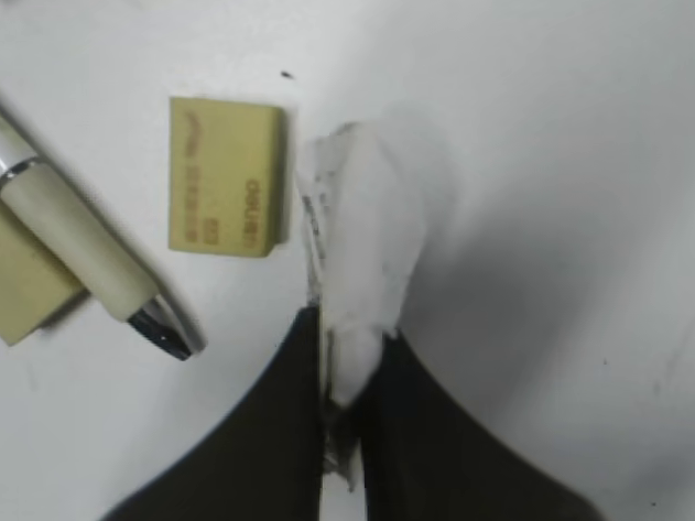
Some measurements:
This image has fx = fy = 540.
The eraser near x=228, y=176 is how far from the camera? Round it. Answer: Roughly 11 cm.
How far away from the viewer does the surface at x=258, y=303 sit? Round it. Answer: Roughly 13 cm.
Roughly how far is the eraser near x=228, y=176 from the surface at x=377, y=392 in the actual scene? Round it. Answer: Roughly 5 cm.
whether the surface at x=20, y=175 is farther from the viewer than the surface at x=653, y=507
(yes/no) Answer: No.
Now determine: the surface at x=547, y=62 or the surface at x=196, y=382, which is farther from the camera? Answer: The surface at x=196, y=382.
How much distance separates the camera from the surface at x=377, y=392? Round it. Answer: Roughly 9 cm.
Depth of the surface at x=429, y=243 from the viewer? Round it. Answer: Roughly 12 cm.
